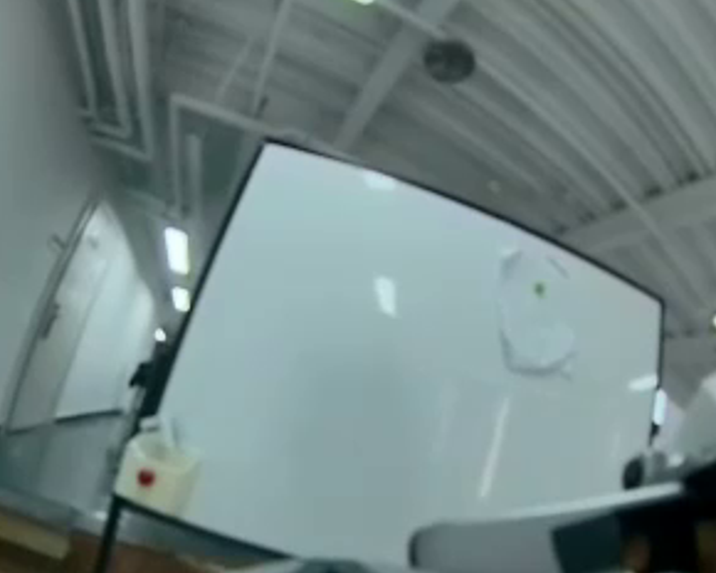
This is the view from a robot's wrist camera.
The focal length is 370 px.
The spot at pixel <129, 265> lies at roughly 401 centimeters from the camera.
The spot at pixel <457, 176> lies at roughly 248 centimeters from the camera.
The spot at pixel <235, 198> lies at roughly 84 centimeters from the camera.
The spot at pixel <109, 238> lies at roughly 328 centimeters from the camera.
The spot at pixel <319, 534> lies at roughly 60 centimeters from the camera.
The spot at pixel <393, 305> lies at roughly 80 centimeters from the camera.
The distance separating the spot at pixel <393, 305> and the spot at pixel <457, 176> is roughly 194 centimeters.
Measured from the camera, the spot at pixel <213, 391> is 67 centimeters away.
